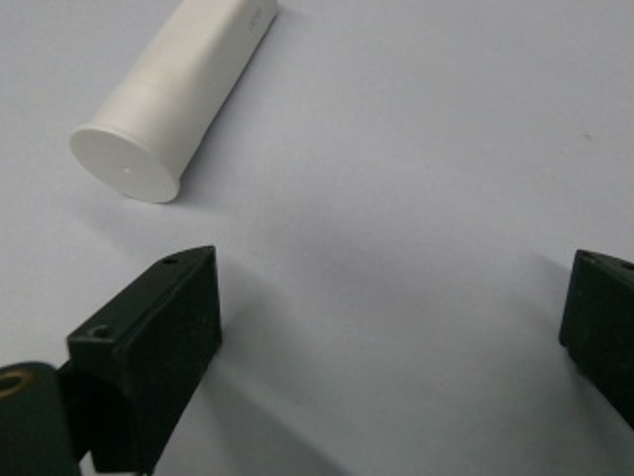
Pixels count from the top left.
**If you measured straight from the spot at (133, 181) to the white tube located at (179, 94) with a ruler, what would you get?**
About 0.026 m

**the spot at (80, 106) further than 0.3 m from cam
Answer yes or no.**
No

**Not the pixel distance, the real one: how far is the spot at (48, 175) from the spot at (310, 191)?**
About 0.077 m

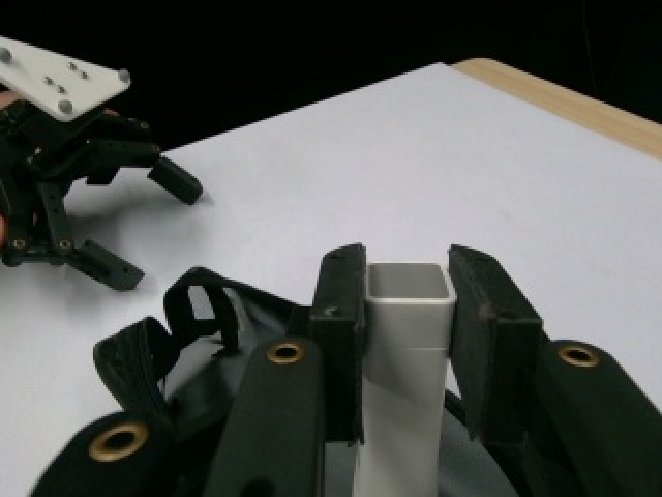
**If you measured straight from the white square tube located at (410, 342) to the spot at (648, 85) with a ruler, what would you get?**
About 1.658 m

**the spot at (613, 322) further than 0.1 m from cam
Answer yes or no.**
Yes

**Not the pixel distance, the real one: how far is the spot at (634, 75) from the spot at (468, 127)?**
About 1.314 m

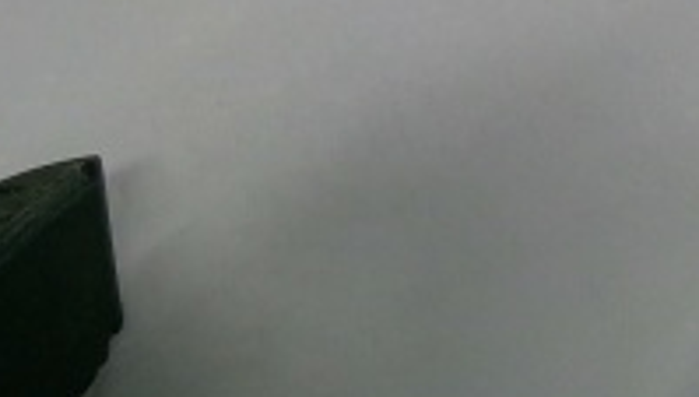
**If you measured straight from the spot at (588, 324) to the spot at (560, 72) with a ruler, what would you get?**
About 0.037 m

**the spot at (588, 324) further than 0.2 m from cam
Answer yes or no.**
No

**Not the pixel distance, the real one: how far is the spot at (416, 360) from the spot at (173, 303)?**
About 0.032 m

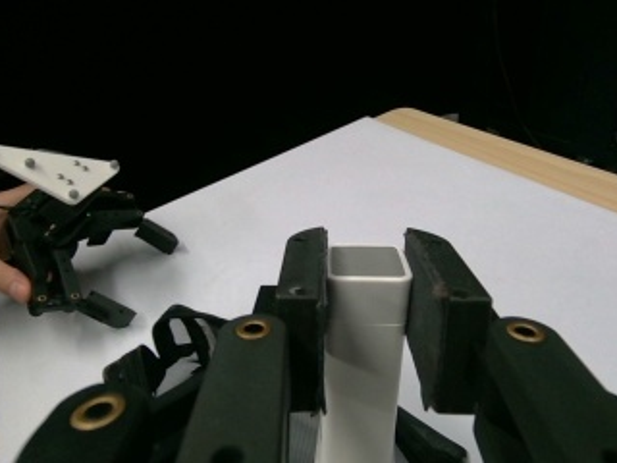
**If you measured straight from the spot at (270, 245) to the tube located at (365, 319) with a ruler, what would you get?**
About 0.316 m

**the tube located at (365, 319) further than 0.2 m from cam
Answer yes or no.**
No

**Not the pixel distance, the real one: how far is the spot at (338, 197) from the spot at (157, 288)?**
About 0.203 m

